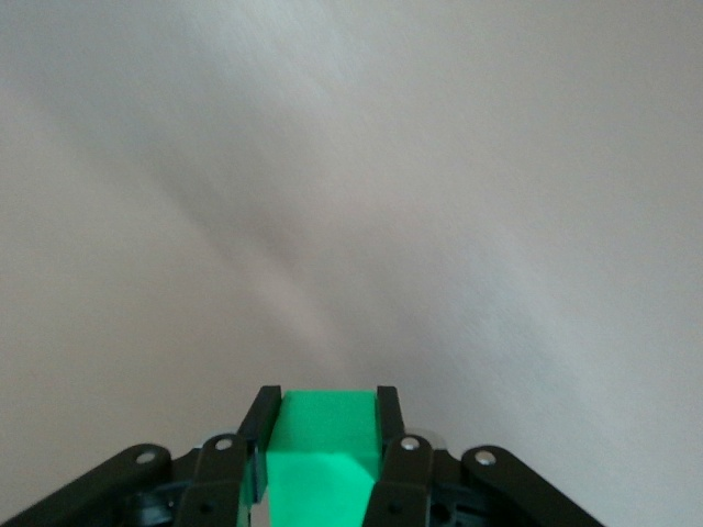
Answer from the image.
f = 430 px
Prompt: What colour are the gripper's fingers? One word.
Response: Black

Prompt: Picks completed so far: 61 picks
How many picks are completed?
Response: 61 picks have been completed so far.

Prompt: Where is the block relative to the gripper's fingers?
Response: The block is between the gripper's two fingers.

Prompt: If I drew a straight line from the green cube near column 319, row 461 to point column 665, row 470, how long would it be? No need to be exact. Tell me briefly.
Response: ~0.29 m

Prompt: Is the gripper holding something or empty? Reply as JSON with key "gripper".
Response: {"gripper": "holding something"}

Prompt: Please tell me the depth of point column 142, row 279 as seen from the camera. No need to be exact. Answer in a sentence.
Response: Point column 142, row 279 sits about 0.27 m away.

